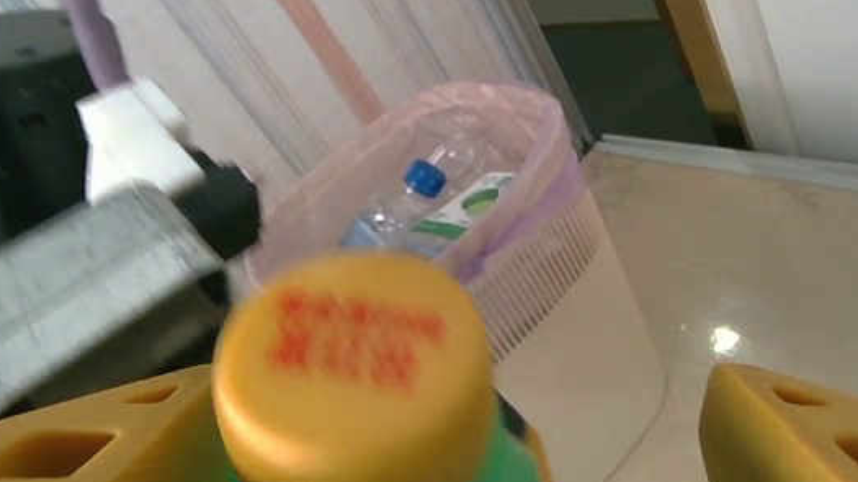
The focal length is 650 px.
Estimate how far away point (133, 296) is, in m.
0.104
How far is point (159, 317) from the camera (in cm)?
11.1
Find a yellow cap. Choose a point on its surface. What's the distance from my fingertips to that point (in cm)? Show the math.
Where the fingertips would meet: pixel (473, 394), depth ≈ 9.4 cm
Yellow cap: pixel (353, 396), depth ≈ 6.5 cm
Forward = object depth - fingertip depth = 6.5 - 9.4 = -2.9 cm
Right of the fingertips ≈ -1.2 cm
Down from the fingertips ≈ -1.0 cm
Straight-line distance = √(forward² + right² + down²) = √((-2.9)² + (-1.2)² + (-1.0)²) = 3.3 cm
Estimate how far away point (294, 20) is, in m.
0.736
